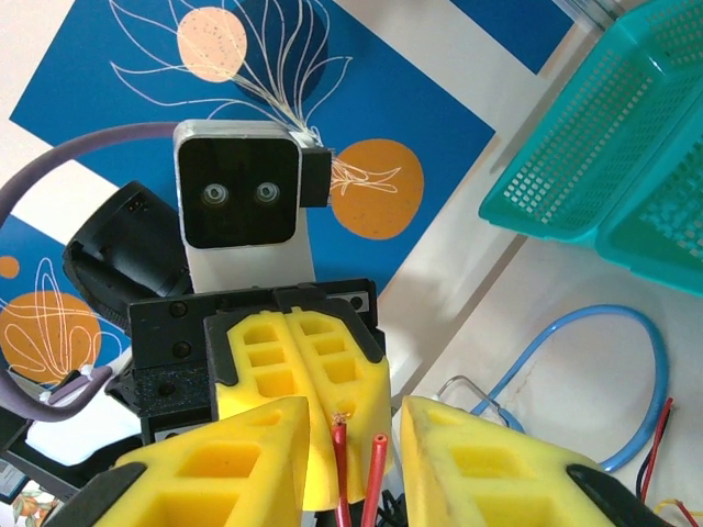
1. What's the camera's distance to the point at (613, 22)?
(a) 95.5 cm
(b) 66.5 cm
(b)
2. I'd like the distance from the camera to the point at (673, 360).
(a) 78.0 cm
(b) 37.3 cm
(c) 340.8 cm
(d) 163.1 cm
(b)
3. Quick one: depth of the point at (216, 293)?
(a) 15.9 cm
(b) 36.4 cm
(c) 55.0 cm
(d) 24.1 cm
(a)
